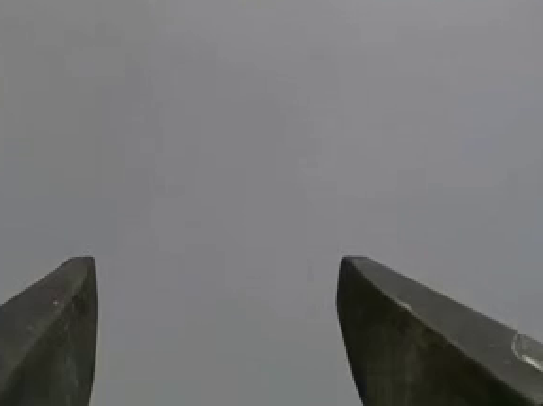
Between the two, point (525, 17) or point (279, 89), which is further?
point (525, 17)

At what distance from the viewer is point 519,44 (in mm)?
302

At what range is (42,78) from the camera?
274 millimetres

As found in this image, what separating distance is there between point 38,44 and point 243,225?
140 mm

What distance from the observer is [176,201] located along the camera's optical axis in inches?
9.72

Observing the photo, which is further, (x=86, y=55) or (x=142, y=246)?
(x=86, y=55)

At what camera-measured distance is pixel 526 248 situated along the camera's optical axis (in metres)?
0.248

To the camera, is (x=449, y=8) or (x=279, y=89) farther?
(x=449, y=8)

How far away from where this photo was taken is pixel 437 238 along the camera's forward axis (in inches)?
9.73

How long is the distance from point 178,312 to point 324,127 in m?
0.103

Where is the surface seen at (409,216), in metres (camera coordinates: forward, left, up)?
(0.251, -0.052, -0.005)

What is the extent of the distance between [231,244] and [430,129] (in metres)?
0.100

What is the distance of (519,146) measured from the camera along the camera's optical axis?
0.272 metres

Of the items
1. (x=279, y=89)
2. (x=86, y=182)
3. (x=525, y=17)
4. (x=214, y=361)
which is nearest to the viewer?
(x=214, y=361)

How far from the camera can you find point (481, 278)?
24.0cm

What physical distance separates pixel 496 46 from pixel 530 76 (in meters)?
0.021

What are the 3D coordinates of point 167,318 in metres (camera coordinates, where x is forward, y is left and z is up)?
(0.222, 0.038, -0.042)

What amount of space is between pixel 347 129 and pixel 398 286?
0.588ft

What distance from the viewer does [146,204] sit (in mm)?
245

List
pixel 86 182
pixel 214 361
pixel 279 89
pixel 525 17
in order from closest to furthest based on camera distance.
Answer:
pixel 214 361 < pixel 86 182 < pixel 279 89 < pixel 525 17

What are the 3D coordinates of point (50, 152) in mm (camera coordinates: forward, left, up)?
(253, 96, 22)

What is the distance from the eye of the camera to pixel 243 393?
21.2 cm

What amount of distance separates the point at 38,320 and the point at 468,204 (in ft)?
0.686
